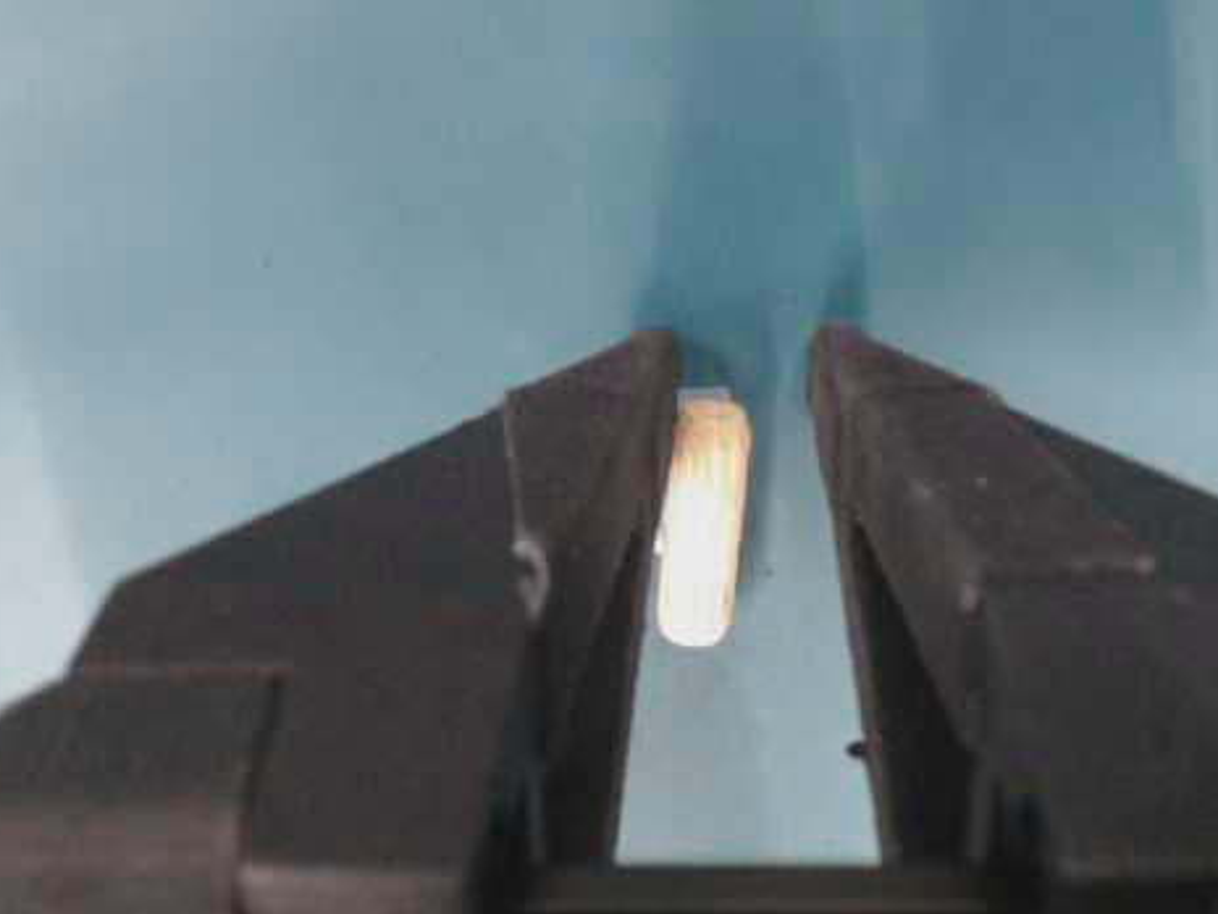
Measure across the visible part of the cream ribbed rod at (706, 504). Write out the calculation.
Physical span: about 2.4 cm
Edge pixels: (685, 644), (724, 387)
Apparent span = sqrt((724 - 685)^2 + (644 - 387)^2) = 260 px
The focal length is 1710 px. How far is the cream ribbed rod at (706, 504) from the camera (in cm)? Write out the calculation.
Depth = focal length * physical span / apparent span = 1710 * 2.4 / 260 = 15.8 cm
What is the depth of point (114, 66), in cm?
15.6
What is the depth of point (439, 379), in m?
0.165
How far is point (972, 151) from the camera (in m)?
0.159
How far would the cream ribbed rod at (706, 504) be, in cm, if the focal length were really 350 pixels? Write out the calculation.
Depth = focal length * physical span / apparent span = 350 * 2.4 / 260 = 3.2 cm
